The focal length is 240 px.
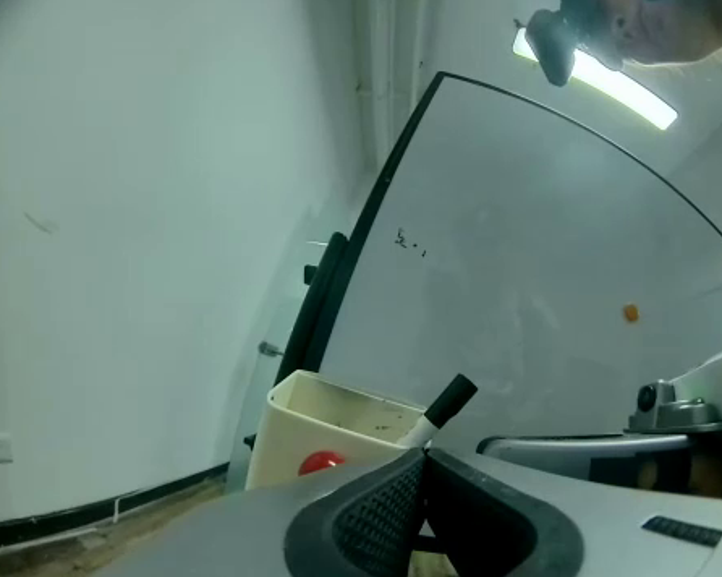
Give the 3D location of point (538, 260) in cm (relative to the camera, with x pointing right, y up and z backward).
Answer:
(25.2, 5.1, -29.8)

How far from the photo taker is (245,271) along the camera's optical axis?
1625mm

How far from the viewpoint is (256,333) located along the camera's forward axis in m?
1.764

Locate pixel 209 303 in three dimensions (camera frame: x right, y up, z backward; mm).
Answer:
(-879, -64, -1383)

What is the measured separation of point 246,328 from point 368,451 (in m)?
1.734

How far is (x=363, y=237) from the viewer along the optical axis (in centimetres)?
33.2

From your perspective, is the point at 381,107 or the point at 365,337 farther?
the point at 381,107

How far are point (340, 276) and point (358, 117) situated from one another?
303.1cm

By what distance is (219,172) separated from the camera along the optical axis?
4.228 ft

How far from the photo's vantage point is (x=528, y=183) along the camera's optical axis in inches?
14.20

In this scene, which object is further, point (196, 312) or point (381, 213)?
point (196, 312)

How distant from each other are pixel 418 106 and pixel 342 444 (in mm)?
612

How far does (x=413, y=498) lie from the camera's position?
0.257 feet

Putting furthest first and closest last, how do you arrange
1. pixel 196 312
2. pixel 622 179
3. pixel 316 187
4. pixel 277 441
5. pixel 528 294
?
1. pixel 316 187
2. pixel 196 312
3. pixel 622 179
4. pixel 528 294
5. pixel 277 441

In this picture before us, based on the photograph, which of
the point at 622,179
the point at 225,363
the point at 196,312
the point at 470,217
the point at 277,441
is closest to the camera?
the point at 277,441

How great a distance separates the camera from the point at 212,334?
55.57 inches

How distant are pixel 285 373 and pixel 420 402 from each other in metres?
0.152

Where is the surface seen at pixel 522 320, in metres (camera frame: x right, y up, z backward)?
(0.203, -0.035, -0.265)

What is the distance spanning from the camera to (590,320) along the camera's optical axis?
25.3cm

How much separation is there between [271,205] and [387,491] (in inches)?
75.83

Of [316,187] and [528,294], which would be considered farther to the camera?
[316,187]

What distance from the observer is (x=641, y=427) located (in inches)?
2.91

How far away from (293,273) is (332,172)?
1089mm
